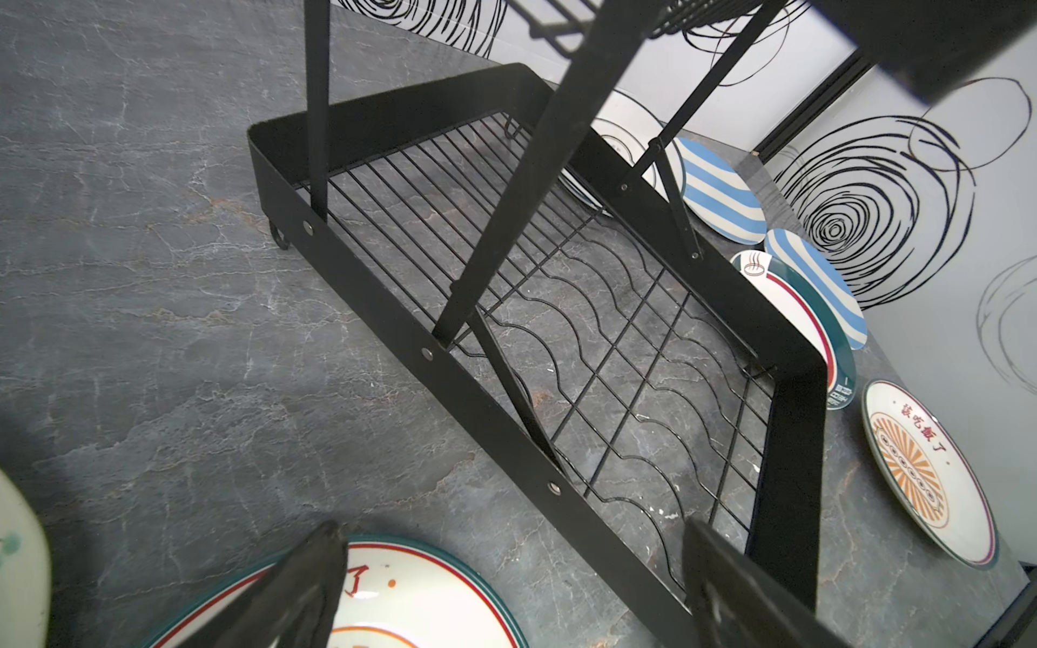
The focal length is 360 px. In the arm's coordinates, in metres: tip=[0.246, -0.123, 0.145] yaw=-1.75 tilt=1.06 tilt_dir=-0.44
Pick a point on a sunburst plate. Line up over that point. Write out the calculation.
Sunburst plate: at (426, 583)
Spot straight below the gripper: (421, 545)
Offset right in the image ≈ 0.005 m
Offset up in the image ≈ -0.015 m
Image right, in the arm's axes = (cos(yaw), sin(yaw)) = (cos(-1.75), sin(-1.75)) = (-0.178, -0.984)
Image up, in the arm's axes = (-sin(yaw), cos(yaw)) = (0.984, -0.178)
Move = offset right × image right + offset up × image up = 0.005 × (-0.178, -0.984) + (-0.015) × (0.984, -0.178) = (-0.016, -0.002) m
New position = tip + move = (0.246, -0.123) + (-0.016, -0.002) = (0.230, -0.125) m
Length of the move = √((-0.016)² + (-0.002)²) = 0.016 m
Lined up to begin with (within 0.02 m)? 0.016 < 0.02, so yes
